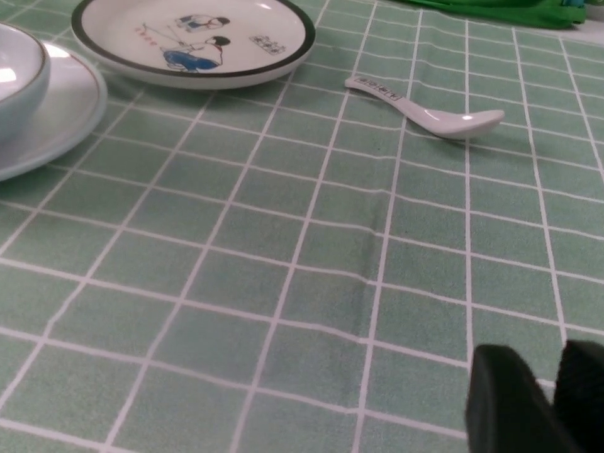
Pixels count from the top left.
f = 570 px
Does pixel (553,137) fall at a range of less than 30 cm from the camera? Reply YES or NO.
NO
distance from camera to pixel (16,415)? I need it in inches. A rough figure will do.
Maybe 9 in.
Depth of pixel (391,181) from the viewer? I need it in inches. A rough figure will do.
I'd estimate 15 in.
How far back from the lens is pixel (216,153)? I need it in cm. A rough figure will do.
Looks like 38 cm.
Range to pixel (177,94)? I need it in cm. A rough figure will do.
43 cm from the camera.
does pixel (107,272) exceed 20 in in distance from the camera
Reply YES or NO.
NO
